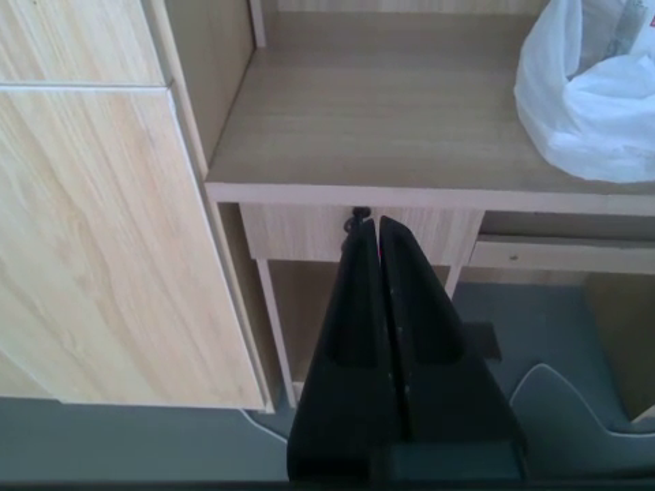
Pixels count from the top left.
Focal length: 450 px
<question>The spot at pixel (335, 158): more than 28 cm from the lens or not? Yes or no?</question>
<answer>yes</answer>
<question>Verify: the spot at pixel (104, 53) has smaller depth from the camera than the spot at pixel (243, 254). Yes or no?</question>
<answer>yes</answer>
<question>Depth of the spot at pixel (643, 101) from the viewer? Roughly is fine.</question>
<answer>43 cm</answer>
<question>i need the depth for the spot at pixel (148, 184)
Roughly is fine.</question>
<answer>49 cm</answer>
